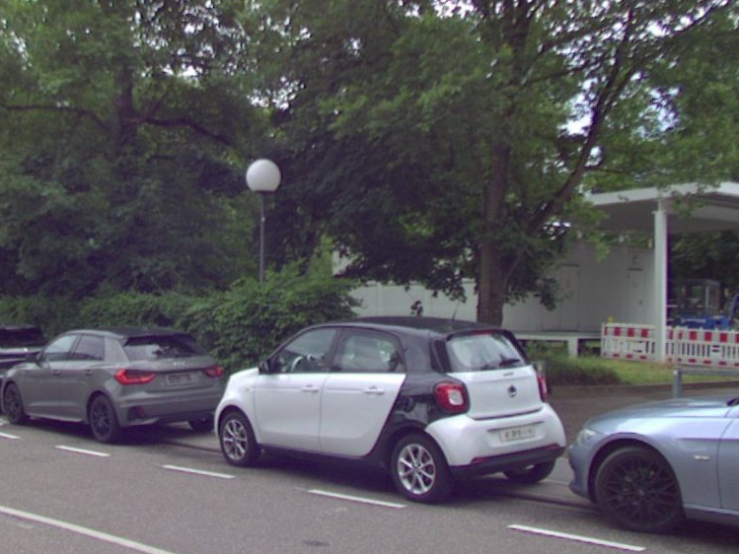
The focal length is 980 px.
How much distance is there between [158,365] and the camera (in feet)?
38.9

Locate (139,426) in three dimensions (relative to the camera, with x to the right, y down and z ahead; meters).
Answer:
(-2.75, 1.75, 11.55)

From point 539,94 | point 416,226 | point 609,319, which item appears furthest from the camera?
point 609,319

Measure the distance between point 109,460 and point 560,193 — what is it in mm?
11882

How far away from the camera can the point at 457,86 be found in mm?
12710

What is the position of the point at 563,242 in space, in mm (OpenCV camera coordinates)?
(3617, -618, 20164)

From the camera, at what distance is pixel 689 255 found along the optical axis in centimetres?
4307

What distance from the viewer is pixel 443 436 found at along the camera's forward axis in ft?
27.5

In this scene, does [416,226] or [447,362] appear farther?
[416,226]

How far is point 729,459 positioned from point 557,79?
10.4 m

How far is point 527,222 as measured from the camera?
17.6 m

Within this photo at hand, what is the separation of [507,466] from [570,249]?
1218 centimetres

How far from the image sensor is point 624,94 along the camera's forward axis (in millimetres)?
17278

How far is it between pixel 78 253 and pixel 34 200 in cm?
177

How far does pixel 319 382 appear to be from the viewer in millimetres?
9447

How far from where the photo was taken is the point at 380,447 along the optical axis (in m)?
8.89

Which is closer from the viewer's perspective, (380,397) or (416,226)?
(380,397)

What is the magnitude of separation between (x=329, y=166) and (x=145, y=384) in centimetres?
709

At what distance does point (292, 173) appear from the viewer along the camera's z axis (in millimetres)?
19299

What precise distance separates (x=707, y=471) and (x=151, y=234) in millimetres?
13970

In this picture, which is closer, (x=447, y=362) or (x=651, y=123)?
(x=447, y=362)

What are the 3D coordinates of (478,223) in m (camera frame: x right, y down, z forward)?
(1.71, -0.86, 17.02)

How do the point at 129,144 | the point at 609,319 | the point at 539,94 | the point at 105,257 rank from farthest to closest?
1. the point at 609,319
2. the point at 129,144
3. the point at 105,257
4. the point at 539,94
